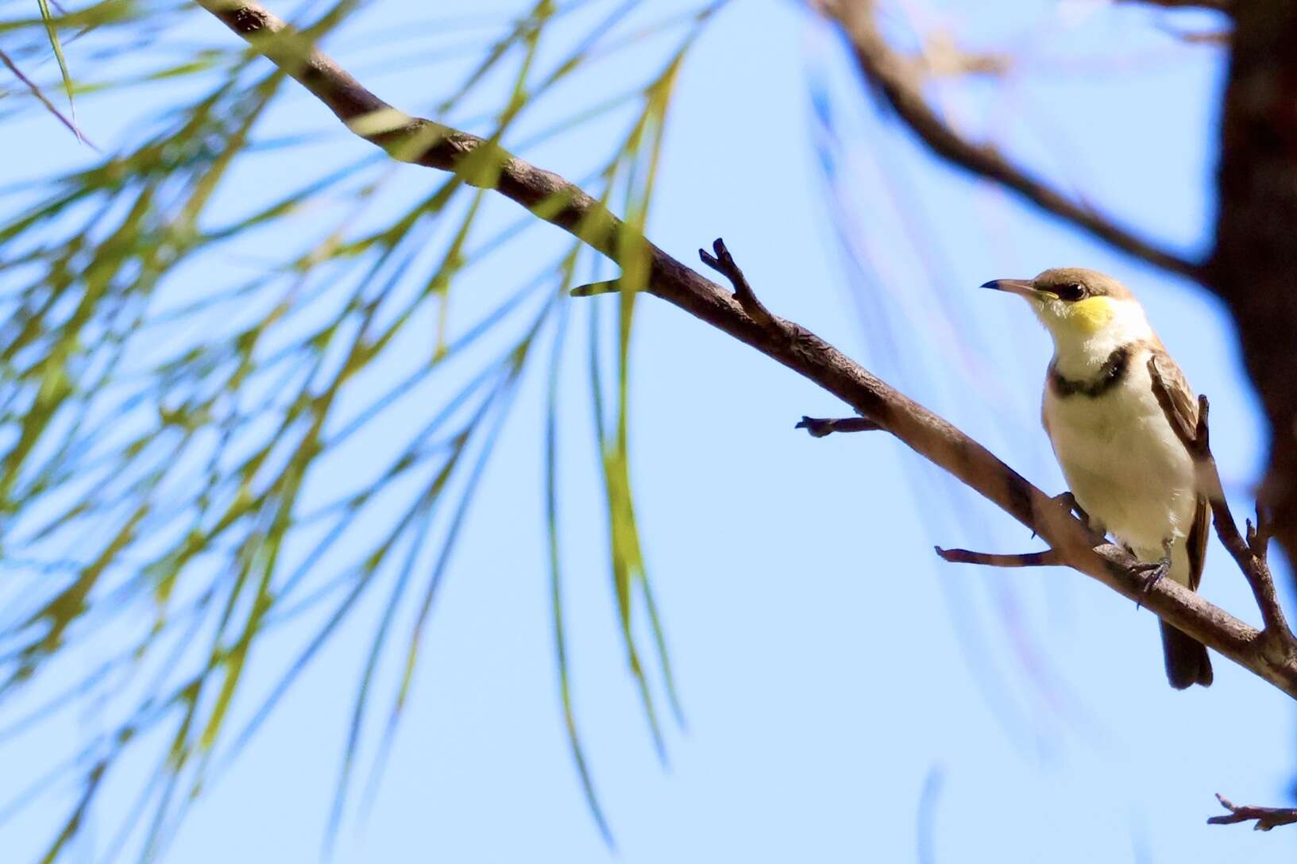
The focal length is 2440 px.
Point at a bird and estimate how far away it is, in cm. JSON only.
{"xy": [1123, 436], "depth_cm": 78.7}
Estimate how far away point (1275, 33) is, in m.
0.385
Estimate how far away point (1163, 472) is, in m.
0.788
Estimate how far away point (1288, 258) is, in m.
0.383
